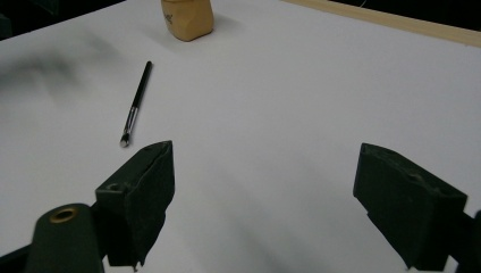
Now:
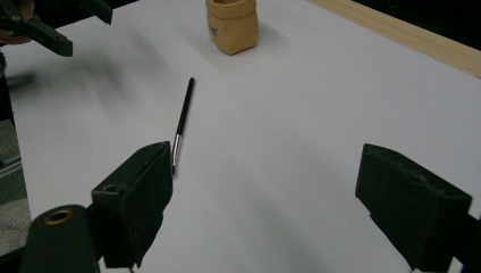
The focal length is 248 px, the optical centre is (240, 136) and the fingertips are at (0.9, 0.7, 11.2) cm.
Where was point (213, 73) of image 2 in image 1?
[170, 57]
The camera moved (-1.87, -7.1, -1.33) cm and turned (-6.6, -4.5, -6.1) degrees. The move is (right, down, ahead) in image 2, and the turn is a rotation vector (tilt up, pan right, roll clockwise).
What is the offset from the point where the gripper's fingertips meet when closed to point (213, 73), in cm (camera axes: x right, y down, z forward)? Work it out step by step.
Same point in image 1: (170, 57)
Lens distortion: small
Without the rotation = (170, 57) rotated by (6.6, 4.5, 6.1) degrees = (198, 20)
Parallax in y = 20 - 73 = -53 px
Pixels from centre = 20 - 136 = -116 px
Depth = (focal length * move down - pixels from centre * move ahead) / parallax = (248 * (-7.1) - (-116) * (-1.33)) / (-53) = (-1760.8 - 154.28) / (-53) = -1915.08 / (-53) = 36.1 cm
Right of the camera = (x - centre x) * depth / focal length = (213 - 240) * 36.1 / 248 = -3.9 cm
Down from the camera = (y - centre y) * depth / focal length = (73 - 136) * 36.1 / 248 = -9.2 cm
Offset = (right, down, depth) - fingertips = (-3.9, -9.2, 36.1) - (0.9, 0.7, 11.2) = (-4.8, -9.9, 24.9) cm
If I closed now, would that point be between the fingertips? no
